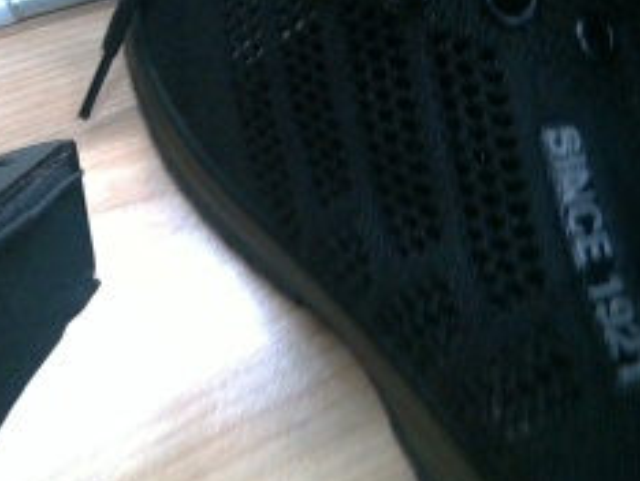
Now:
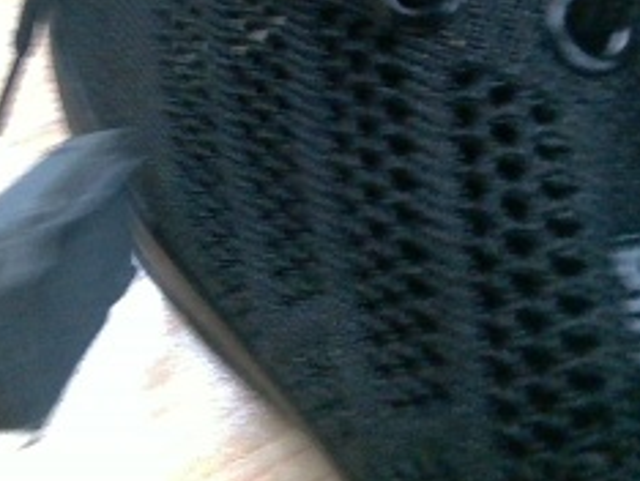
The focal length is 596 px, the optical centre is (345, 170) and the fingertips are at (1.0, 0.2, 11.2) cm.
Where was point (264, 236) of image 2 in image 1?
[306, 158]
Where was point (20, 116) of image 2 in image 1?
[107, 103]
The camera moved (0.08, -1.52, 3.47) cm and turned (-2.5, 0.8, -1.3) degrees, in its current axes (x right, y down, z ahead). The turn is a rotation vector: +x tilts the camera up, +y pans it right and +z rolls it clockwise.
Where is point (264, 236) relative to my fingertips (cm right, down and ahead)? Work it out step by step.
Match in image 1: (306, 158)
Lens distortion: small
Without the rotation = (306, 158) rotated by (2.5, -0.8, 1.3) degrees = (298, 131)
Shift in y = 131 - 236 = -105 px
Pixels from centre = 131 - 170 = -39 px
Depth = (focal length × move down - pixels from centre × move ahead) / shift = (596 × (-1.52) - (-39) × 3.47) / (-105) = (-905.92 - (-135.33)) / (-105) = -770.59 / (-105) = 7.3 cm
Right of the camera = (x - centre x) × depth / focal length = (264 - 345) × 7.3 / 596 = -1.0 cm
Down from the camera = (y - centre y) × depth / focal length = (236 - 170) × 7.3 / 596 = 0.8 cm
From the fingertips = (right, down, depth) - fingertips = (-1.0, 0.8, 7.3) - (1.0, 0.2, 11.2) = (-2.0, 0.6, -3.9) cm
Between the fingers? maybe
